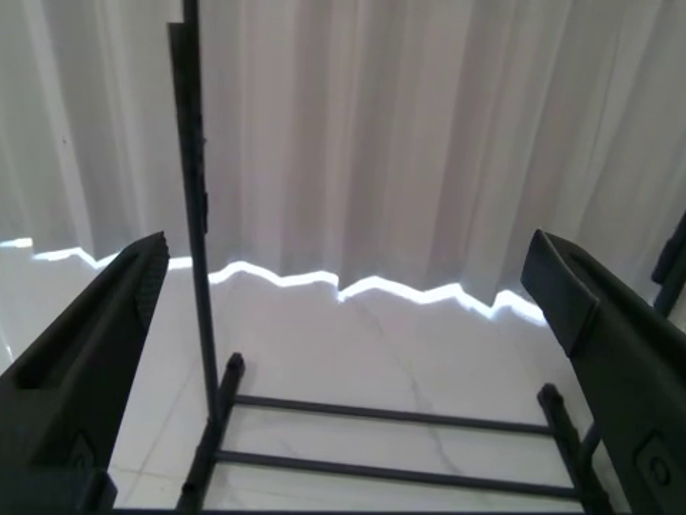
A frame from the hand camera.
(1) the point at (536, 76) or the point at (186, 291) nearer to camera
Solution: the point at (536, 76)
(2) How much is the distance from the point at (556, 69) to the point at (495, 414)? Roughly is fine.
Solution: about 0.8 m
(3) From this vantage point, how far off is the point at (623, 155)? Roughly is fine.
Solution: about 1.2 m
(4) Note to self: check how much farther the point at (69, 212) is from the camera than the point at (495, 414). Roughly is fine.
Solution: about 0.3 m
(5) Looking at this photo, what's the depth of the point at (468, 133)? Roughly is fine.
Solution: about 1.2 m
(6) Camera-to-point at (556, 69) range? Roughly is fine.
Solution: about 1.1 m
